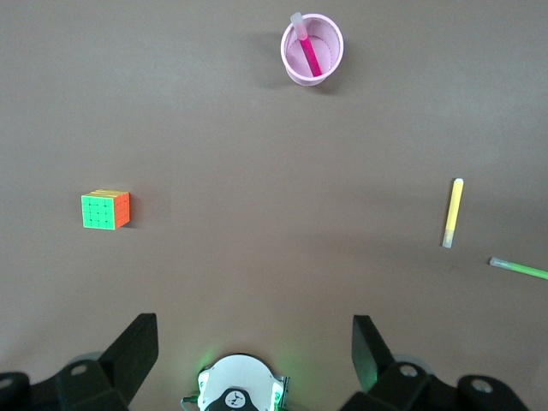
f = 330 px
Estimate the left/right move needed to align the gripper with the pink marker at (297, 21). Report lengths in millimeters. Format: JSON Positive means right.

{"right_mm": 39}

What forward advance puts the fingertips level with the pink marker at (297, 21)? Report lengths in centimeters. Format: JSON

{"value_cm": 31.5}

